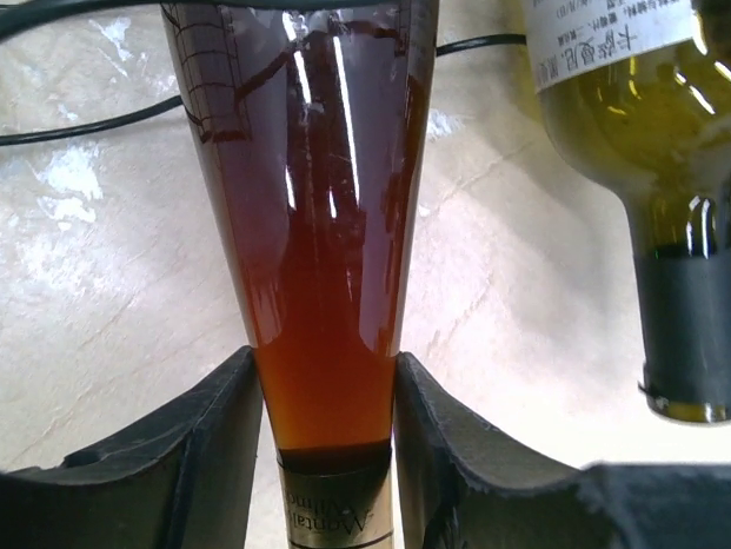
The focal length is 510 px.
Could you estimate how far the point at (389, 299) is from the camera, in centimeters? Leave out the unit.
12.1
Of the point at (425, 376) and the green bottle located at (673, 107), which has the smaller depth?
point at (425, 376)
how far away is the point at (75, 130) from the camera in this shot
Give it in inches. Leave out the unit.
7.0
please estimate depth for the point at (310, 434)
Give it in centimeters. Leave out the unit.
12.3
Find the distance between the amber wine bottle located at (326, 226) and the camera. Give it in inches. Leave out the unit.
4.2
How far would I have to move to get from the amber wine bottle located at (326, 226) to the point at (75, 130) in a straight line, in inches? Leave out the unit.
4.9
